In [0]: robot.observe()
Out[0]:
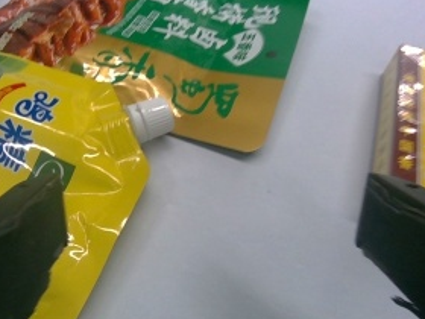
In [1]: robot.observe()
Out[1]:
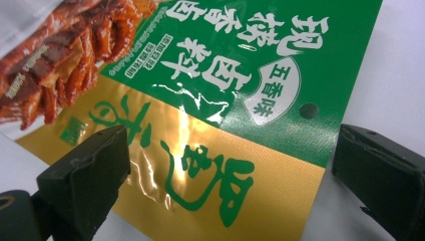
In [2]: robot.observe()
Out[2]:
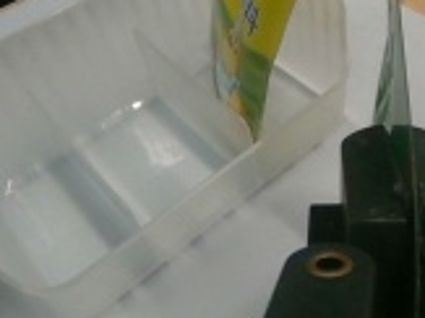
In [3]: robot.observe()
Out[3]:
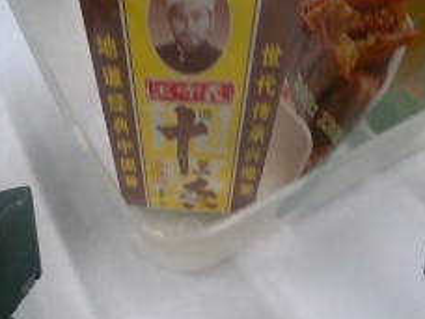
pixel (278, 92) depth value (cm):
12.9
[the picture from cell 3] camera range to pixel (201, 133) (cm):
14.3
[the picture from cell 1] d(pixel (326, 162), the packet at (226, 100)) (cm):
5.4
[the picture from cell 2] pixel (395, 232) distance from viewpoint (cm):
7.7
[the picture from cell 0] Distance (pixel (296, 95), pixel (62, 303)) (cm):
17.8
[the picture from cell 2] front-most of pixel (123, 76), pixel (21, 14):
pixel (123, 76)
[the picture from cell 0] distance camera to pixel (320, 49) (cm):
25.2
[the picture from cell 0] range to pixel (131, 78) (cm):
20.5
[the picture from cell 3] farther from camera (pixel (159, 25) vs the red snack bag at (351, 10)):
red snack bag at (351, 10)
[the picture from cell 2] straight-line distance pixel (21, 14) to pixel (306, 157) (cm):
32.0
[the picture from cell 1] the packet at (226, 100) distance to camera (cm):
11.3
